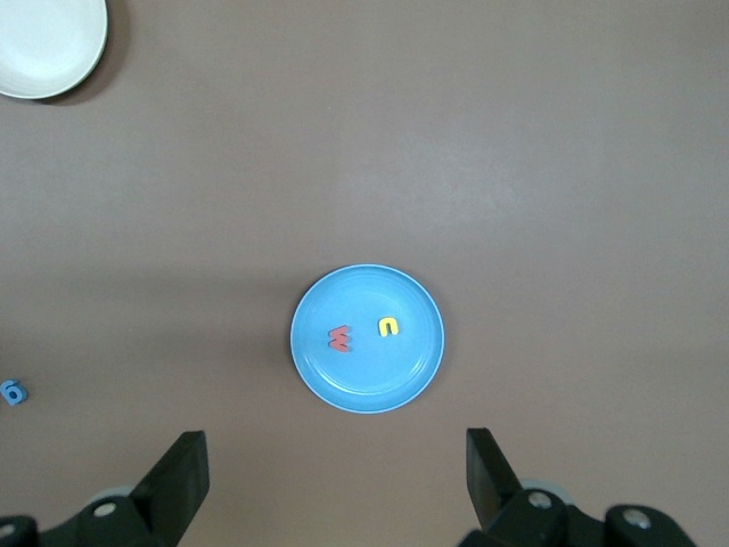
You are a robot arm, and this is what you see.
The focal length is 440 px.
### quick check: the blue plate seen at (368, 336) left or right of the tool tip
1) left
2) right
2) right

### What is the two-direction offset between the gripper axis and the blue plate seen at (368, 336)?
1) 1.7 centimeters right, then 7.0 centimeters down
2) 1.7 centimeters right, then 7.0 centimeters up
1) 1.7 centimeters right, then 7.0 centimeters down

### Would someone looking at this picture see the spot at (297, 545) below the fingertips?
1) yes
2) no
1) yes

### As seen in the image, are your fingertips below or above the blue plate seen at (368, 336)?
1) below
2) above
1) below

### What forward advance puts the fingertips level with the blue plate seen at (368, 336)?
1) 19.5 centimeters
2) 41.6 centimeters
2) 41.6 centimeters

